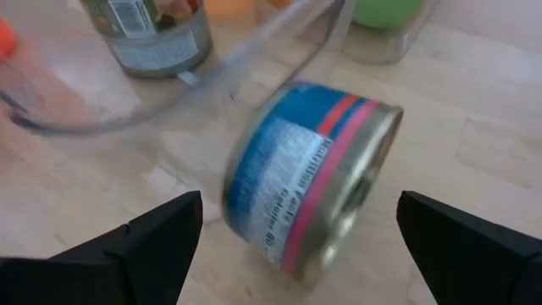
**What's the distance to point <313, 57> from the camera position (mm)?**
Maybe 241 millimetres.

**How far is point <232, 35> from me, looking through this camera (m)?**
It's 0.26 metres away.

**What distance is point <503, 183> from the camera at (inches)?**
The depth is 7 inches.

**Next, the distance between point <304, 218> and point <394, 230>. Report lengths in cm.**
Estimated: 9 centimetres.

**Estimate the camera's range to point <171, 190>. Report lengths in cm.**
It's roughly 17 centimetres from the lens.

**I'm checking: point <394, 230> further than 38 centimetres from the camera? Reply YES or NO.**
NO

